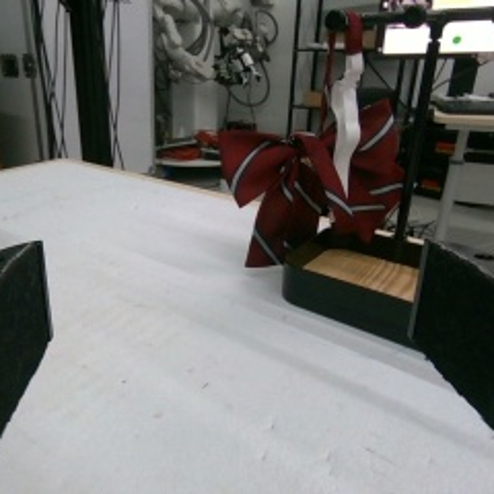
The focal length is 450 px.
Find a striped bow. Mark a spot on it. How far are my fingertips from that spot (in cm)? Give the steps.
Where the fingertips would meet: pixel (219, 271), depth ≈ 11.2 cm
Striped bow: pixel (274, 167), depth ≈ 32.6 cm
Ahead = object depth - fingertip depth = 32.6 - 11.2 = 21.4 cm
Right of the fingertips ≈ 5.7 cm
Down from the fingertips ≈ -6.3 cm
Straight-line distance = √(ahead² + right² + down²) = √(21.4² + 5.7² + (-6.3)²) = 23.0 cm
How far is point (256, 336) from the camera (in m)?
0.282
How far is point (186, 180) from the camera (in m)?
2.866
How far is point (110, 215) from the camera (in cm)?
49.6
